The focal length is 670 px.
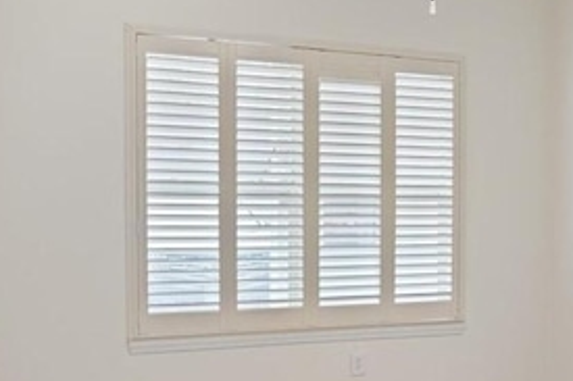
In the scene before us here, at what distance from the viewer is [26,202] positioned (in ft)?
10.7

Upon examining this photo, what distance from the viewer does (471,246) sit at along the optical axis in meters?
3.95

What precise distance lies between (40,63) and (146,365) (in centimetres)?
155

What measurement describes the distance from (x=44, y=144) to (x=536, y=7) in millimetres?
2955

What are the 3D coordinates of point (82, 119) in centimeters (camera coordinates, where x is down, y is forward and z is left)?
(-33, 336, 98)

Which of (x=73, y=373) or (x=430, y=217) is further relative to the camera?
(x=430, y=217)

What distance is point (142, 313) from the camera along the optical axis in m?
3.37

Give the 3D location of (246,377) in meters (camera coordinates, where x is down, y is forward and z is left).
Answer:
(1.00, 3.51, 0.21)

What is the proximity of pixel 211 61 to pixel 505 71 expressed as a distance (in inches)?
70.2

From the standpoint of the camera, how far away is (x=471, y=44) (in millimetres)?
4015

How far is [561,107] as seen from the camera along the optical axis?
4.07m

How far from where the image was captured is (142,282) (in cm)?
338

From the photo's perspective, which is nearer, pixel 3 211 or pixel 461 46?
pixel 3 211

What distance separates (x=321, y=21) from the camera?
3747 millimetres

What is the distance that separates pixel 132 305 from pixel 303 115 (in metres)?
1.34

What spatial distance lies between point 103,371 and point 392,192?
5.95ft

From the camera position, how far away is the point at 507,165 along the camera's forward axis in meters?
4.05

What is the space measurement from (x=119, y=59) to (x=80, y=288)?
1.14m

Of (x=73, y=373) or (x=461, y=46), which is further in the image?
(x=461, y=46)

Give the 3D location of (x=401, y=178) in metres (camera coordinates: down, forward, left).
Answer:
(-0.06, 3.82, -0.66)

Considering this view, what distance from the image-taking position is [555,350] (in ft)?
13.2
